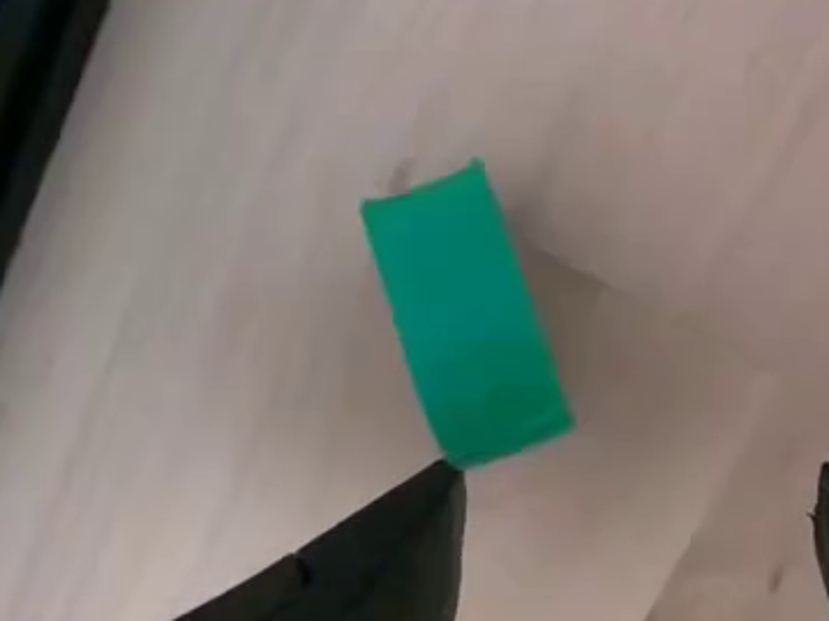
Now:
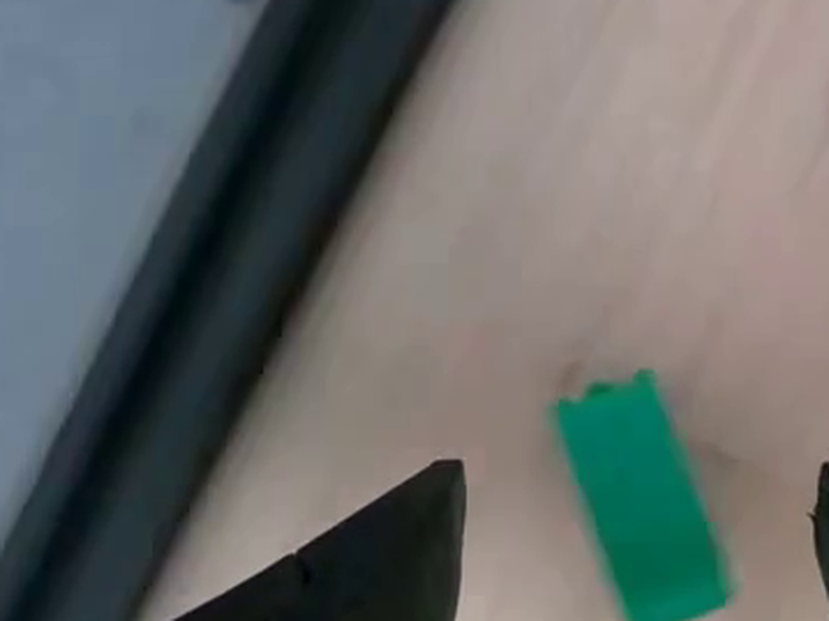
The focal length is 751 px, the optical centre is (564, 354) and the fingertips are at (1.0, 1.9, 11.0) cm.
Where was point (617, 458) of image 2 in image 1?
[440, 271]
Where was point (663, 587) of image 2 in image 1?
[487, 417]
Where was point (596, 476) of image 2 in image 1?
[412, 292]
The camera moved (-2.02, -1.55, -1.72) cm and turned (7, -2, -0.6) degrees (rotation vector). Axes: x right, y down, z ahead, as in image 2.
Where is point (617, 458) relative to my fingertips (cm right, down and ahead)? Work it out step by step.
Match in image 1: (440, 271)
Lens distortion: small
Without the rotation = (440, 271) rotated by (-7, 2, 0.6) degrees = (468, 362)
Disparity in x = 468 - 617 = -149 px
Pixels from centre = 468 - 564 = -96 px
Depth = (focal length · move right - pixels from centre · move ahead) / disparity = (751 · (-2.02) - (-96) · (-1.72)) / (-149) = (-1517.02 - 165.12) / (-149) = -1682.14 / (-149) = 11.3 cm
Right of the camera = (x - centre x) · depth / focal length = (617 - 564) · 11.3 / 751 = 0.8 cm
Down from the camera = (y - centre y) · depth / focal length = (458 - 354) · 11.3 / 751 = 1.6 cm
Offset = (right, down, depth) - fingertips = (0.8, 1.6, 11.3) - (1.0, 1.9, 11.0) = (-0.2, -0.3, 0.3) cm
Is that point where the fingertips would close? yes
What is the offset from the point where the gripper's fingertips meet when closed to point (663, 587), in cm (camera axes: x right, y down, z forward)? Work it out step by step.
Match in image 1: (487, 417)
Lens distortion: small
Without the rotation = (487, 417) rotated by (-7, 2, 0.6) degrees = (511, 510)
Disparity in x = 511 - 663 = -152 px
Pixels from centre = 511 - 564 = -53 px
Depth = (focal length · move right - pixels from centre · move ahead) / disparity = (751 · (-2.02) - (-53) · (-1.72)) / (-152) = (-1517.02 - 91.16) / (-152) = -1608.18 / (-152) = 10.6 cm
Right of the camera = (x - centre x) · depth / focal length = (663 - 564) · 10.6 / 751 = 1.4 cm
Down from the camera = (y - centre y) · depth / focal length = (587 - 354) · 10.6 / 751 = 3.3 cm
Offset = (right, down, depth) - fingertips = (1.4, 3.3, 10.6) - (1.0, 1.9, 11.0) = (0.4, 1.4, -0.4) cm
Is that point where the fingertips would close? maybe
